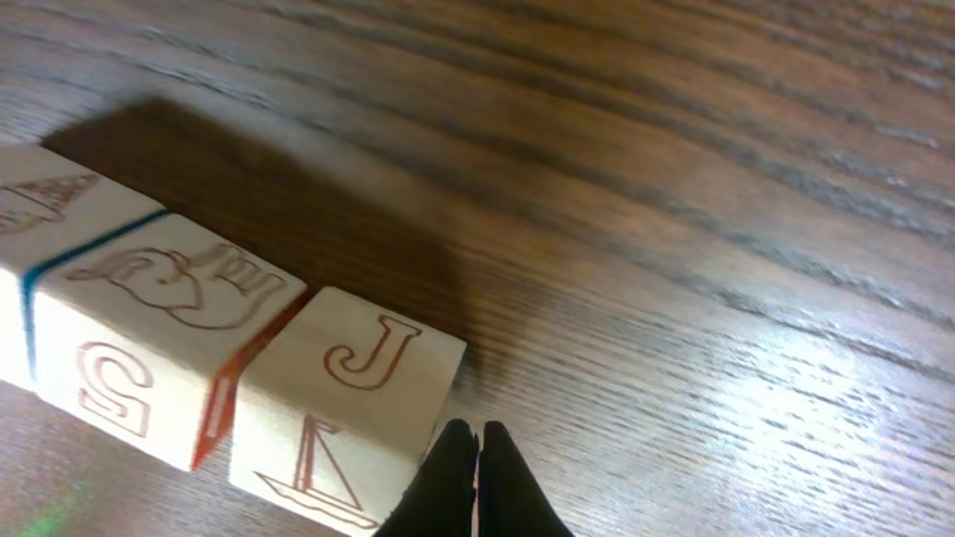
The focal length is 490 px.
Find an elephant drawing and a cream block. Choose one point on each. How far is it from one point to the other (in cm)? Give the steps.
Elephant drawing: pixel (211, 288), depth ≈ 8.4 cm
Cream block: pixel (346, 382), depth ≈ 7.9 cm
Gap across the image ≈ 2.9 cm
Depth gap = 8.4 − 7.9 = 0.5 cm
Straight-line distance = √(gap across the image² + depth gap²) = √(2.9² + 0.5²) = 2.9 cm
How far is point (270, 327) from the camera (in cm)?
8.4
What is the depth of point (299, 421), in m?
0.074
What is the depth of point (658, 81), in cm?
6.9
